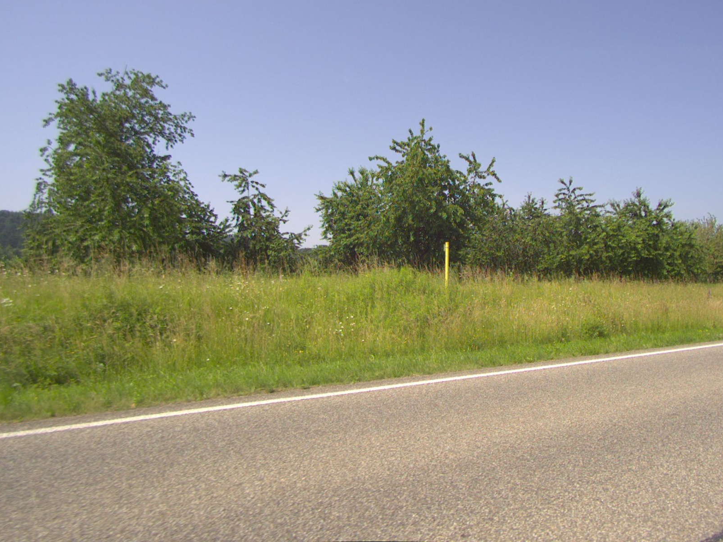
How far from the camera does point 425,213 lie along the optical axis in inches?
789

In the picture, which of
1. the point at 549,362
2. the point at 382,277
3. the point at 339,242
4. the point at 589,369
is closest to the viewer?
the point at 589,369

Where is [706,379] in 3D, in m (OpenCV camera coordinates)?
(5.10, 1.53, 6.36)

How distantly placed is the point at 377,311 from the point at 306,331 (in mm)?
1869

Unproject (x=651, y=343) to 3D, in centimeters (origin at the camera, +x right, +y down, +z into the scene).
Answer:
(653, 158, 975)

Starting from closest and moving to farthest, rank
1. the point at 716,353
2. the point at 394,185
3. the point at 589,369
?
the point at 589,369, the point at 716,353, the point at 394,185

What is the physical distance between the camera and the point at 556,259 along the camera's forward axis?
97.1 ft

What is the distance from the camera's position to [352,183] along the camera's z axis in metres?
28.0

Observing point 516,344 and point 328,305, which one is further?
point 328,305

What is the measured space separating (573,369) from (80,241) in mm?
15195

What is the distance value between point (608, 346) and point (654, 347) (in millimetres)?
964

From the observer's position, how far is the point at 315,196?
2873 centimetres

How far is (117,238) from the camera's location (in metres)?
15.7

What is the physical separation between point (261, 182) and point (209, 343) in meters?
20.2

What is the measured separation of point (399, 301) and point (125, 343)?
5681mm

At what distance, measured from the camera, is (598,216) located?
27744 millimetres

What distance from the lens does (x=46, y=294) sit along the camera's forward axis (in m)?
8.26

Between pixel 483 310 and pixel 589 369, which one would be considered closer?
pixel 589 369

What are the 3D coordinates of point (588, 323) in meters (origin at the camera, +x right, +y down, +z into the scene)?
(6.23, 1.39, 12.00)

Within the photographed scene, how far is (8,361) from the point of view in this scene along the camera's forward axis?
21.1ft

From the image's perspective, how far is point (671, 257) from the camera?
35449mm

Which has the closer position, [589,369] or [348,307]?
[589,369]

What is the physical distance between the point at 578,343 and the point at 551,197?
23215 millimetres
